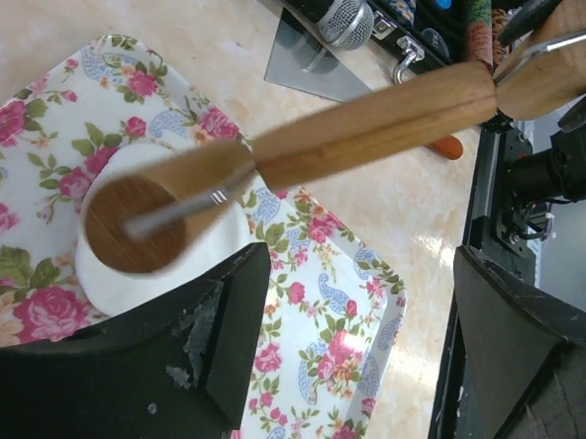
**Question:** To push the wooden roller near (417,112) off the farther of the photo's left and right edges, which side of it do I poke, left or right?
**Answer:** right

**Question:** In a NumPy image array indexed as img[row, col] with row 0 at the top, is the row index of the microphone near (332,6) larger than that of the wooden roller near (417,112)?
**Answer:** no

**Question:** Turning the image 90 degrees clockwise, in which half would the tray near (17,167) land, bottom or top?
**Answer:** top

